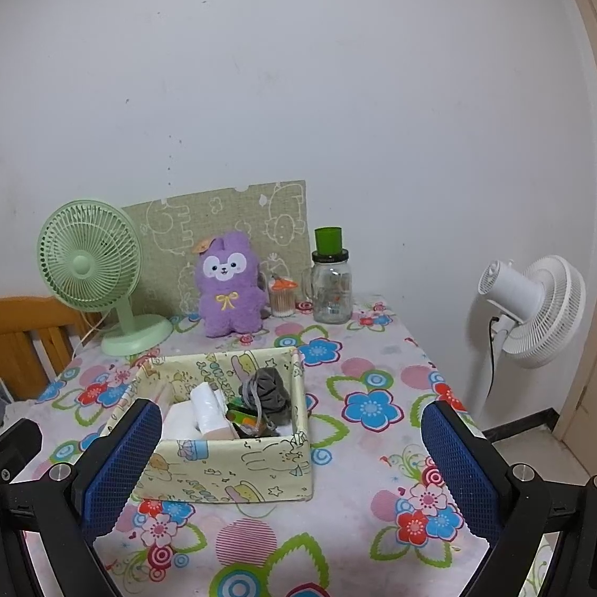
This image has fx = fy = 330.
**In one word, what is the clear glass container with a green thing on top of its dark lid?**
Jar

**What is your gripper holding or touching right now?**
My gripper isn't holding or touching anything.

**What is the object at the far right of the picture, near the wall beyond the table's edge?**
A white fan

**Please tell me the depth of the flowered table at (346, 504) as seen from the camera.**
Estimated at 277 mm.

